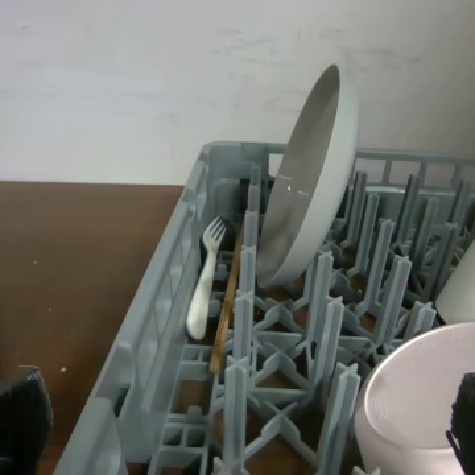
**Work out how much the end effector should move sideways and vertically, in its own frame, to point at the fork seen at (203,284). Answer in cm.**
4.1 left, then 11.6 down

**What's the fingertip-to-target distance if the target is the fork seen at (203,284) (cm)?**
26.9

